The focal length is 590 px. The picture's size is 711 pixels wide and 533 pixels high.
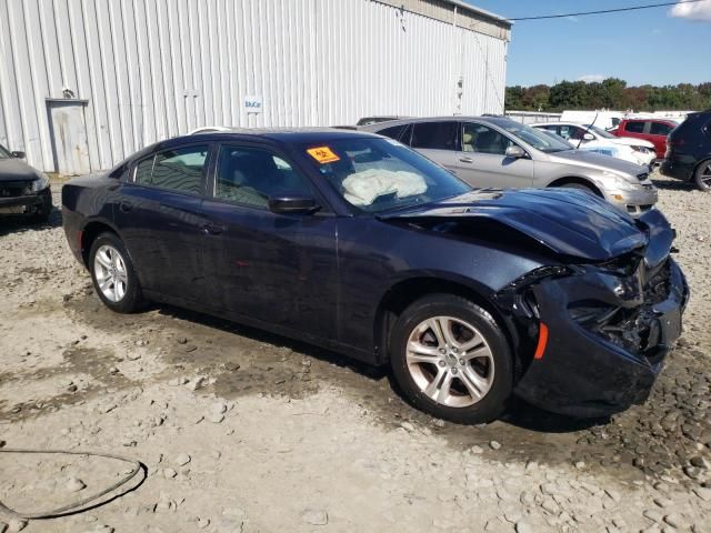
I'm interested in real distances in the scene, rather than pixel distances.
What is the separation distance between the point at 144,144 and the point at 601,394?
15175mm

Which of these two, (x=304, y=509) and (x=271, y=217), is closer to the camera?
(x=304, y=509)

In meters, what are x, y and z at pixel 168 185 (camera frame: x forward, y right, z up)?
(4.51, -1.44, 0.62)

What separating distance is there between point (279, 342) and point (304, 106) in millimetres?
17128

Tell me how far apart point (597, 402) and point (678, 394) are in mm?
980

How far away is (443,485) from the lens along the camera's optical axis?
274cm

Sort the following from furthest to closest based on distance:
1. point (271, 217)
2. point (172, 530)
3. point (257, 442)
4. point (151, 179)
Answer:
point (151, 179), point (271, 217), point (257, 442), point (172, 530)

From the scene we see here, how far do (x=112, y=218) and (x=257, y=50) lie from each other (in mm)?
14904

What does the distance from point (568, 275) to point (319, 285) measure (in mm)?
1441

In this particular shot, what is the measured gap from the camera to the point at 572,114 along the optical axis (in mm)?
26688

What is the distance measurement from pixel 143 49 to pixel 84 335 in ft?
41.6

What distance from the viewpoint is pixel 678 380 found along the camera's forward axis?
145 inches

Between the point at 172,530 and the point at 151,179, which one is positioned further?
the point at 151,179

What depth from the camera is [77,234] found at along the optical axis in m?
5.18

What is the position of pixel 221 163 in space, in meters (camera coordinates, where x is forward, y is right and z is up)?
(4.18, -0.95, 0.73)

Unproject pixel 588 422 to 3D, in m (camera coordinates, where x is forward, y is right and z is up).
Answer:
(3.24, 1.29, -0.86)

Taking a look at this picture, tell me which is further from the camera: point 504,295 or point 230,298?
point 230,298

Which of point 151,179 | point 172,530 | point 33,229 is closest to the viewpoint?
point 172,530

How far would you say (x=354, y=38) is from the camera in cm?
2177

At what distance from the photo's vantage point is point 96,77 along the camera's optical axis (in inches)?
566

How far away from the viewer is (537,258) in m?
2.93

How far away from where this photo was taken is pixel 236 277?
3992 mm

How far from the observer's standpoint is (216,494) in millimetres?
2691
